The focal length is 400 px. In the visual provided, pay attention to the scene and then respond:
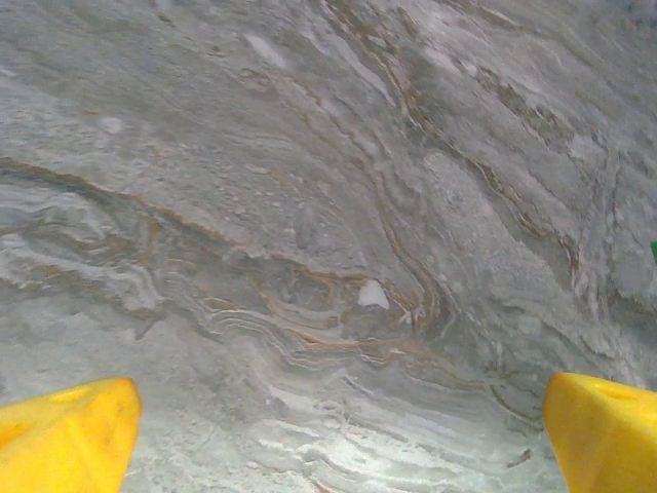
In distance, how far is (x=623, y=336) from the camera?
0.340 m

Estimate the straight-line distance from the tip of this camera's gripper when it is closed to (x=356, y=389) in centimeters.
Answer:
15.0

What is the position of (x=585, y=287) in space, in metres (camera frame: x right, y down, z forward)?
(0.213, 0.034, 0.338)

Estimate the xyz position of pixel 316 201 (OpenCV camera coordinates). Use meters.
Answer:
(-0.011, -0.029, 0.258)

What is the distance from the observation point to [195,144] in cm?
23.6

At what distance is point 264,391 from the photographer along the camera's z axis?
8.41 inches

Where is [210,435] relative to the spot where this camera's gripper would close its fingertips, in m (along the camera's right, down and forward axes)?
(-0.062, 0.058, 0.105)

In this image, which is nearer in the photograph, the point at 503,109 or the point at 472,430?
the point at 472,430

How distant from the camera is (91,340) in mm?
189

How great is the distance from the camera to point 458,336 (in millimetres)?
272

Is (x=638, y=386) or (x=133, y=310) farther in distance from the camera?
(x=638, y=386)

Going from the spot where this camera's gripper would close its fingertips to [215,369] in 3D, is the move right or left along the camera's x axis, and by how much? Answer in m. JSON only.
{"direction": "left", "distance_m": 0.062}

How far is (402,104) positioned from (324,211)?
0.386 feet

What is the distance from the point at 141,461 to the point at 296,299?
108mm

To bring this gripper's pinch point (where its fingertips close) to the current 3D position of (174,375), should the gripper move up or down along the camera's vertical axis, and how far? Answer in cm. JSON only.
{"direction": "down", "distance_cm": 2.9}

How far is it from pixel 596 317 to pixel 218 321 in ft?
1.004

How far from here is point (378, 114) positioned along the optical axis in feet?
0.977

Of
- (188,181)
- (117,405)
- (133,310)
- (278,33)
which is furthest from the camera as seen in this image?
(278,33)

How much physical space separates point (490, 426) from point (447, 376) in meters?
0.045

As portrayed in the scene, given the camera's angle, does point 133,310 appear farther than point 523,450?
No

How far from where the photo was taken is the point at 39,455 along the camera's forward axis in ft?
0.214

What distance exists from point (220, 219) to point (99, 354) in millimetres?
91

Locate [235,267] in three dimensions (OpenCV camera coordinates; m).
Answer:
(-0.055, 0.011, 0.225)

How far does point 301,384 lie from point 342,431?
3.5 cm

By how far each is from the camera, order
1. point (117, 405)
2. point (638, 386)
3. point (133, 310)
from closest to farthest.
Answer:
point (117, 405) → point (133, 310) → point (638, 386)

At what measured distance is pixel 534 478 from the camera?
10.46 inches

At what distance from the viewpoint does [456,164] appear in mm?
316
